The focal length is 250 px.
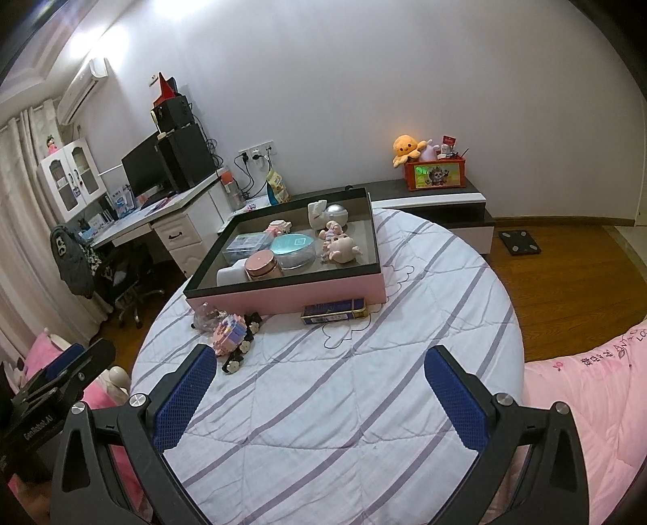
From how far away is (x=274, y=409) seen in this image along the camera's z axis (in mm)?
218

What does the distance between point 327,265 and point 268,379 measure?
0.185 m

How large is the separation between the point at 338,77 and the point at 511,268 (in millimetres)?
1403

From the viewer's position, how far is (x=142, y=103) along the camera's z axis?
3.740 feet

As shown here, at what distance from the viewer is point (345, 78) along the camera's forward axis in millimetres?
1012

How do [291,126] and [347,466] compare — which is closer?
[347,466]

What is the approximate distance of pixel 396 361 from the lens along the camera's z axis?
0.226 metres

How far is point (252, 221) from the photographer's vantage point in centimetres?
49.3

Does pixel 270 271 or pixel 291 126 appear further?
pixel 291 126

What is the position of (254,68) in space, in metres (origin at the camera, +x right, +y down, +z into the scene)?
(-0.360, -1.180, 1.005)

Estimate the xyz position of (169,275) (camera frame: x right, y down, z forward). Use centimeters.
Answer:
(-138.2, -1.4, 202.3)

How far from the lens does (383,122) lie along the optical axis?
3.760 ft

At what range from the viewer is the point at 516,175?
111.7 centimetres

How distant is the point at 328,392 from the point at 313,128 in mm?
1388

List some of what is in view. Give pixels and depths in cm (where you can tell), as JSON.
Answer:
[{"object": "low cabinet", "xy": [445, 201], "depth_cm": 102.8}, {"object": "dark blue tin", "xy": [333, 313], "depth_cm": 28.4}, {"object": "pink quilt", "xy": [586, 387]}, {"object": "black scale", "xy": [519, 242], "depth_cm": 118.8}, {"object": "pink brick model", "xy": [229, 332], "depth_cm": 27.3}, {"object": "small black clip", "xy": [237, 359], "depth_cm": 27.2}]

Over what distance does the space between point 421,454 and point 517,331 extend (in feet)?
0.546

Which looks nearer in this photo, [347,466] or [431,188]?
[347,466]

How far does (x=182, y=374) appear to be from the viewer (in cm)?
7.9
